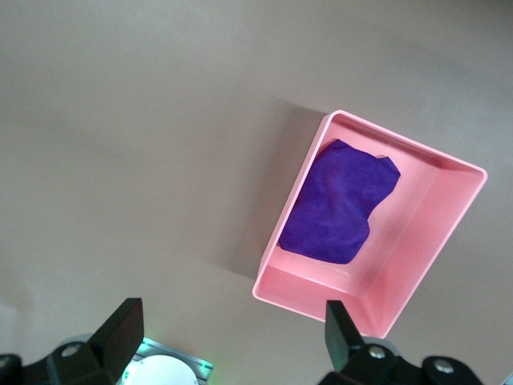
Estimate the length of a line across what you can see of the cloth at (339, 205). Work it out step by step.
Physical span ≈ 20.8 cm
Edges: (316, 258), (363, 153)
Span in pixels = √((363 − 316)² + (258 − 153)²) = 115 px
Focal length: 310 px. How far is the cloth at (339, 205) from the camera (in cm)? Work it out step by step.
Distance = focal length × physical span ÷ span in pixels = 310 × 20.8 ÷ 115 = 56.1 cm
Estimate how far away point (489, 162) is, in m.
0.521
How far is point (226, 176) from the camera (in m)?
0.551
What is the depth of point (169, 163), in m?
0.548
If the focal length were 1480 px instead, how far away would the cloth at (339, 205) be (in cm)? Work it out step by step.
Distance = focal length × physical span ÷ span in pixels = 1480 × 20.8 ÷ 115 = 267.7 cm
